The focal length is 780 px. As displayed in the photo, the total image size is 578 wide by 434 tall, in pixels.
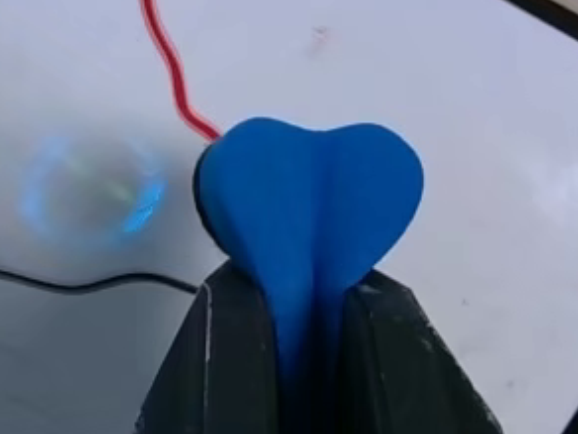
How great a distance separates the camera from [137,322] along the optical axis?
0.191 meters

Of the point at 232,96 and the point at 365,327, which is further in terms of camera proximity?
the point at 232,96

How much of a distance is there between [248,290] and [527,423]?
0.110 meters

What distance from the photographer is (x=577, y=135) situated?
190mm

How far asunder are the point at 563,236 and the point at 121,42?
0.382 feet

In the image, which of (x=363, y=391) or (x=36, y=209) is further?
(x=36, y=209)

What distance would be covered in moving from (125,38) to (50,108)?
2.6 cm

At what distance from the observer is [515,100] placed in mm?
190

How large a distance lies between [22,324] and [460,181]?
0.114m

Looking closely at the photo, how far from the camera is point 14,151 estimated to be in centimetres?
19.3

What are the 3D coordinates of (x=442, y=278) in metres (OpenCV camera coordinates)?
(0.036, 0.015, 0.186)

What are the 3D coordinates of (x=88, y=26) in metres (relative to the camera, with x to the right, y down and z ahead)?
(-0.050, -0.047, 0.190)

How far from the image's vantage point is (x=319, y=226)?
11.4 centimetres

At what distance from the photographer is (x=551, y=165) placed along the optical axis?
19.0 centimetres

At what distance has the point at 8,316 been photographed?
7.66 inches

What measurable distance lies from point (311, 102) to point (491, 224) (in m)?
0.052

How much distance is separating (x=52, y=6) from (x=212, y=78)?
4.5 centimetres

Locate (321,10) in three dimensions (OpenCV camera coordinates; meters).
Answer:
(0.008, -0.048, 0.185)

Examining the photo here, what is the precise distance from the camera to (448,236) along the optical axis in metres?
0.187

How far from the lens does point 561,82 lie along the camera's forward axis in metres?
0.191
